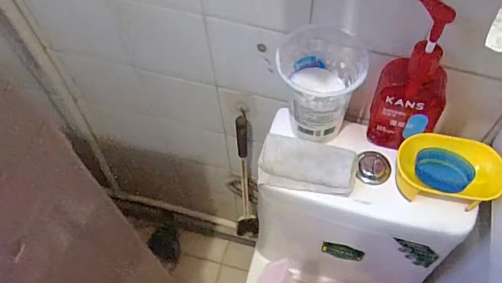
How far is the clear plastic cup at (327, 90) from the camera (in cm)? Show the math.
Endpoints: (321, 25), (321, 142)
Physical size ≈ 16.8 cm
Apparent size = 142 − 25 = 117 px
Focal length ≈ 420 px
Distance from the camera = focal length × physical size / apparent size = 420 × 16.8 / 117 = 60.3 cm
